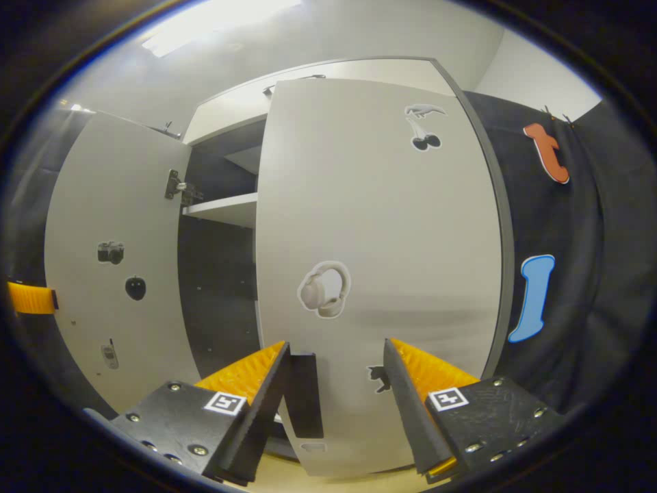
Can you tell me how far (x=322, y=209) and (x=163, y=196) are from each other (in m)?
0.301

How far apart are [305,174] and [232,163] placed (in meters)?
0.384

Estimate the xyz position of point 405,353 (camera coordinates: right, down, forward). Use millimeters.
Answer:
(48, 77, 118)

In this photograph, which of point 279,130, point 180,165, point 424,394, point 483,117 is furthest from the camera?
point 483,117

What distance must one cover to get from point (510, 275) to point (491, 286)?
31 millimetres

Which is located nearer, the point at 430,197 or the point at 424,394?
the point at 424,394

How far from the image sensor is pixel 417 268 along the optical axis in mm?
203

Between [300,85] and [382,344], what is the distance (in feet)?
1.296

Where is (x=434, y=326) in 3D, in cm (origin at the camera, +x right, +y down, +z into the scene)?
(11.0, 9.4, 19.6)

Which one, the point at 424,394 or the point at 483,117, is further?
the point at 483,117

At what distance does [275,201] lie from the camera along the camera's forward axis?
0.229 metres

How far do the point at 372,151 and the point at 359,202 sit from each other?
69 mm

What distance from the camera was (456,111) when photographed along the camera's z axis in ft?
0.686

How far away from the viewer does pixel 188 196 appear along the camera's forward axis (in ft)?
1.189

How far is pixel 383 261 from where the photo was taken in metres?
0.209

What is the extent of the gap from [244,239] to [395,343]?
1.718 feet

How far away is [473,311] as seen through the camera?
0.625ft

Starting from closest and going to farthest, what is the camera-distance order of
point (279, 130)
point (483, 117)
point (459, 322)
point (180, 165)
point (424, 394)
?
point (424, 394) < point (459, 322) < point (279, 130) < point (180, 165) < point (483, 117)

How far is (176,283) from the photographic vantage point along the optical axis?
32.9 cm

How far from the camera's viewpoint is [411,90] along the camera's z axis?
217 millimetres

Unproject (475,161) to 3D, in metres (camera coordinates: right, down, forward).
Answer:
(0.174, -0.117, 0.200)

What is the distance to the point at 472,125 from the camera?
0.205 m
